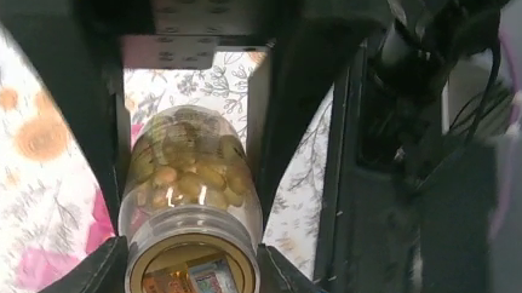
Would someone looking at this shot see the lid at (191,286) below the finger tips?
Yes.

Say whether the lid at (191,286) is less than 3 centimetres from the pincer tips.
Yes.

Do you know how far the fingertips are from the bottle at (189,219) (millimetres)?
18 millimetres.

